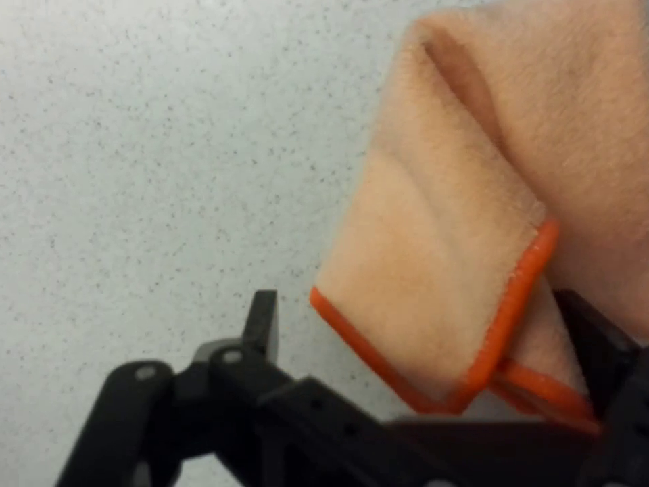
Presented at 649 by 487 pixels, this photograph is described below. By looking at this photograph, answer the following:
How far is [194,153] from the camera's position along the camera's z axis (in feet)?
0.72

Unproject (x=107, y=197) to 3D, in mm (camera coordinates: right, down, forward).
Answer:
(-105, -22, 238)

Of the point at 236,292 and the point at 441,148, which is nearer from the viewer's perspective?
the point at 441,148

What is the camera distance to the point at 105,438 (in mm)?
88

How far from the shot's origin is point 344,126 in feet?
0.65

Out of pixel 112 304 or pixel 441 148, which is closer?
pixel 441 148

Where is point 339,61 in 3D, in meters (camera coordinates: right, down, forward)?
(0.006, -0.071, 0.193)

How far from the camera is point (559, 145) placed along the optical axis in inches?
6.16

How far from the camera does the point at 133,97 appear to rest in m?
0.22

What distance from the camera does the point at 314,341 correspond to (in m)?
0.22

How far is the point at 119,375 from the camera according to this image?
106mm

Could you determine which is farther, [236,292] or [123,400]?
[236,292]

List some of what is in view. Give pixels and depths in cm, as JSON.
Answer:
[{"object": "orange hem", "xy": [503, 318], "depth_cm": 14.5}]

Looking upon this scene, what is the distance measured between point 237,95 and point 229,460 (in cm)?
14.8

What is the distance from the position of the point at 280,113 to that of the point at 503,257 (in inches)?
4.26

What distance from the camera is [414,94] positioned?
0.518ft

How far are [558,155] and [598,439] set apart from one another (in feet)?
0.33

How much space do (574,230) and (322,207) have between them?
93 millimetres
